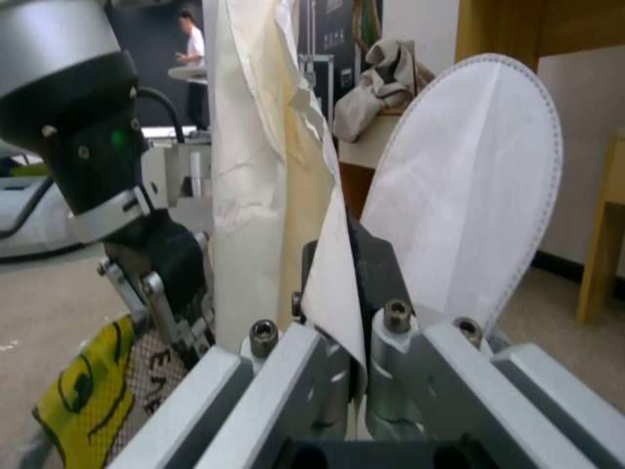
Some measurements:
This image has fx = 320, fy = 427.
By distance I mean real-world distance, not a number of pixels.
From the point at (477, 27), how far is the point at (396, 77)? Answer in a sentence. From the point at (477, 27) to the point at (396, 77) it is 274 millimetres.
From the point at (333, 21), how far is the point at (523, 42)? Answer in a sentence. From the point at (333, 21) to the point at (523, 42) it is 1846 millimetres.
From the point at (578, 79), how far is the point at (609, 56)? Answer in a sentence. From the point at (578, 79) to the point at (609, 56) it is 78 millimetres.
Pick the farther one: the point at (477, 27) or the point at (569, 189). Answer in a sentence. Between the point at (477, 27) and the point at (569, 189), the object deeper in the scene is the point at (569, 189).
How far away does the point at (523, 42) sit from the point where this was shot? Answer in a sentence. In camera coordinates, the point at (523, 42) has a depth of 974 millimetres.
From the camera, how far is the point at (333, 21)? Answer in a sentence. From the viewpoint of this photo, the point at (333, 21) is 2542 millimetres away.
